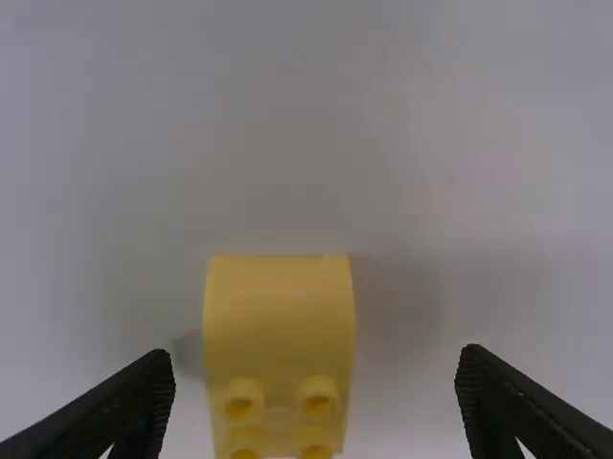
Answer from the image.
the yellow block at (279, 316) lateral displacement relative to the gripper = 0.008 m to the left
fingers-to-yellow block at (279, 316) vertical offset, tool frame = 0.023 m up
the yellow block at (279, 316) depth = 0.078 m
